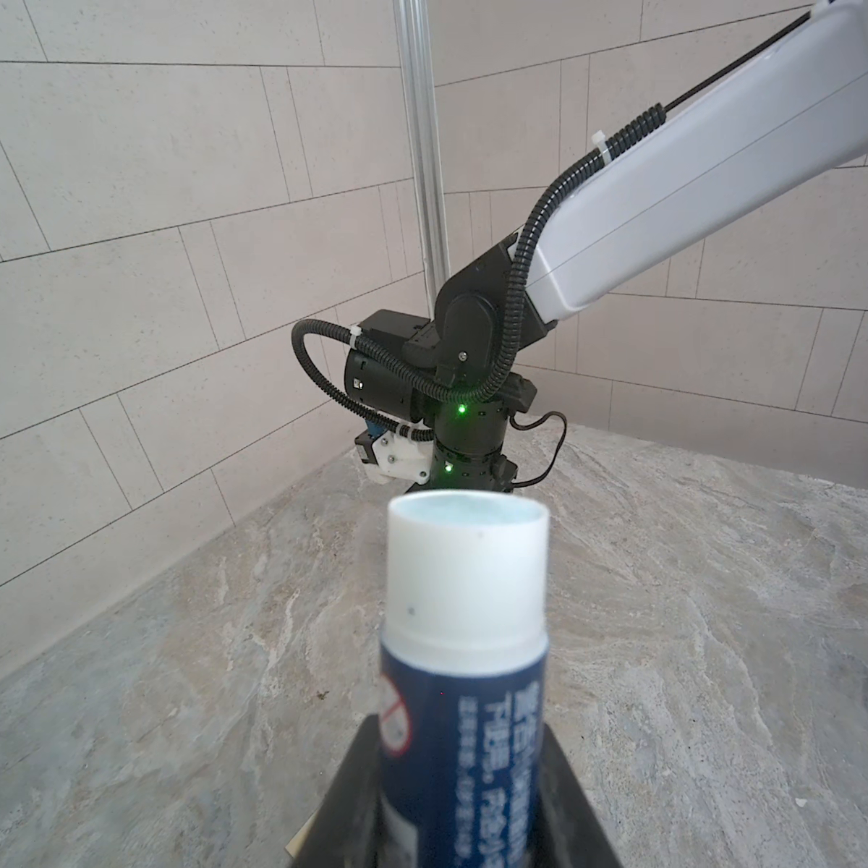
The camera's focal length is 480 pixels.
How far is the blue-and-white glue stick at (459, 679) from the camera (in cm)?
6.3
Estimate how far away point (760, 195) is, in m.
0.226
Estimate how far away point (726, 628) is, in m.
0.427
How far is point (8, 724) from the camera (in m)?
0.429
